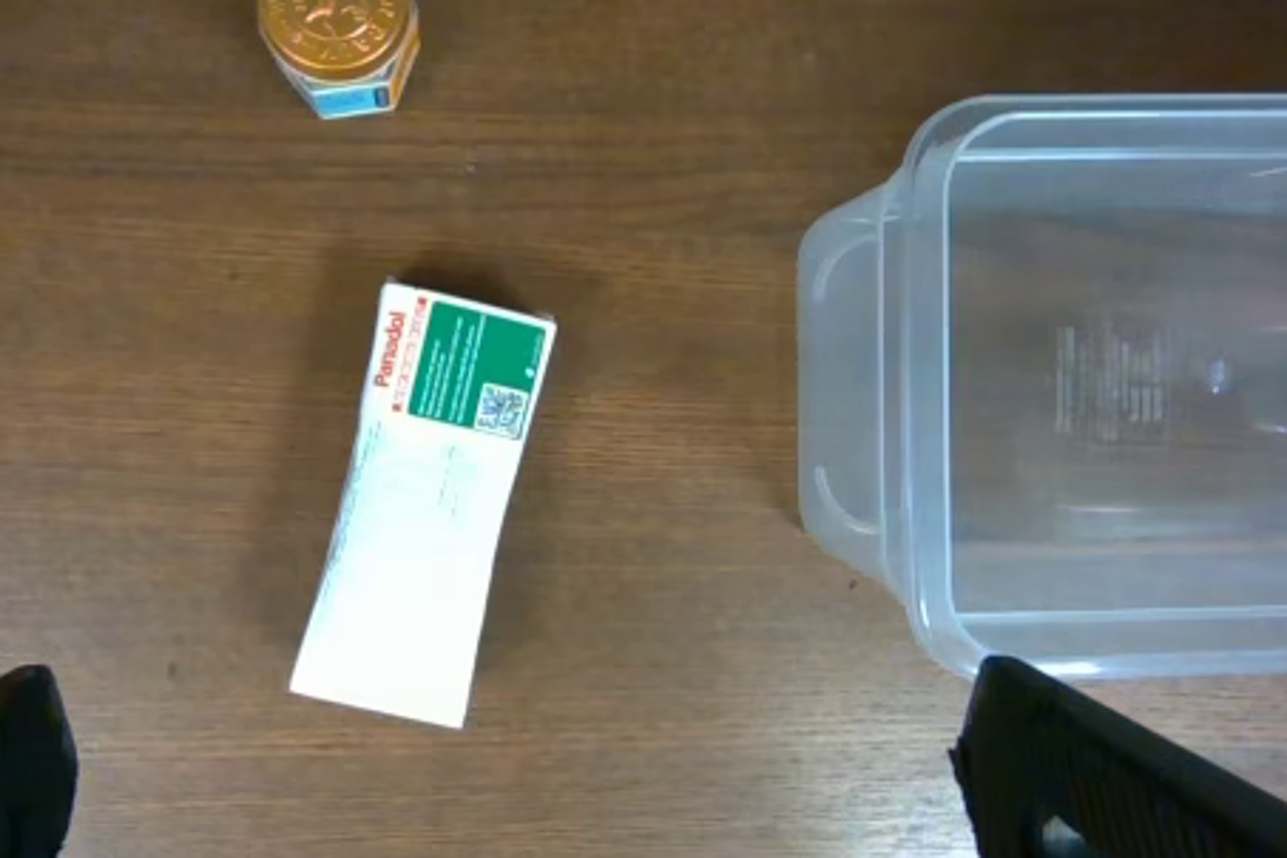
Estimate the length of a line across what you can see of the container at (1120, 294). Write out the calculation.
Physical span ≈ 13.4 cm
Edge pixels: (1115, 98), (1115, 674)
Span in the image = 674 − 98 = 576 px
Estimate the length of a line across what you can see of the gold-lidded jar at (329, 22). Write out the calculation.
Physical span ≈ 4.1 cm
Edge pixels: (259, 22), (416, 22)
Span in the image = 416 − 259 = 157 px
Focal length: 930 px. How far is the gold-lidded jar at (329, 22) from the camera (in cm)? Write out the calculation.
Depth = focal length × physical span / span in the image = 930 × 4.1 / 157 = 24.3 cm
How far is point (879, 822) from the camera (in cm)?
30.6
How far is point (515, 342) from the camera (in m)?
0.27
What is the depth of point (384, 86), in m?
0.26
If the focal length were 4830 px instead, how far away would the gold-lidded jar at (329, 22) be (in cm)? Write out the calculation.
Depth = focal length × physical span / span in the image = 4830 × 4.1 / 157 = 126.1 cm
